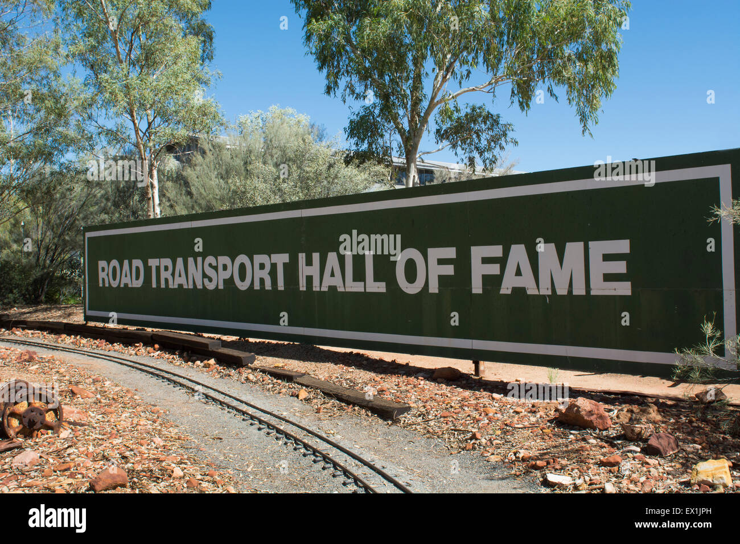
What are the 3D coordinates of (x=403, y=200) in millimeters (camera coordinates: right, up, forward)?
(619, 1316, 9805)

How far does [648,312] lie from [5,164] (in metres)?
28.2

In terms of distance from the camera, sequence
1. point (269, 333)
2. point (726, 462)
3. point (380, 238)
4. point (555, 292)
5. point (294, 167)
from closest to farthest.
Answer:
point (726, 462)
point (555, 292)
point (380, 238)
point (269, 333)
point (294, 167)

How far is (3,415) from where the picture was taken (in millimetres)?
5387

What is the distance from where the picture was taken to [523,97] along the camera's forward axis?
23.7m

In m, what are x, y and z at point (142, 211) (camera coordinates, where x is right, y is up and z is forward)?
(-12.45, 3.29, 29.38)

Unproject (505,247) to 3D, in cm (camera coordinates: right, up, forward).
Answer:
(215, 39, 850)

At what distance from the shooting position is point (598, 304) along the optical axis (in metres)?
7.74

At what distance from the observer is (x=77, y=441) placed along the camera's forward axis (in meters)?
5.62

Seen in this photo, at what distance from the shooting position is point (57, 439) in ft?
18.6

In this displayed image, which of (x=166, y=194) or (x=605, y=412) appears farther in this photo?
(x=166, y=194)

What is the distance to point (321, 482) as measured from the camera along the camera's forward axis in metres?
4.99

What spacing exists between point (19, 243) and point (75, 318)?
841 centimetres

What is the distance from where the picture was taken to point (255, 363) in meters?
10.4

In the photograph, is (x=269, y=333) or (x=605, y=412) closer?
(x=605, y=412)

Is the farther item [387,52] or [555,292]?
[387,52]

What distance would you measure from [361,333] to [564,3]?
742 inches

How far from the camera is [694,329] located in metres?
7.03

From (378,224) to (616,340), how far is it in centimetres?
461

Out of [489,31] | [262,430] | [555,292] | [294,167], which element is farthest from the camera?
[294,167]

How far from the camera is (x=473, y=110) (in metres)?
25.8

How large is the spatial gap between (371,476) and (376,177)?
76.7ft

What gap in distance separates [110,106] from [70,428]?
22.0 meters
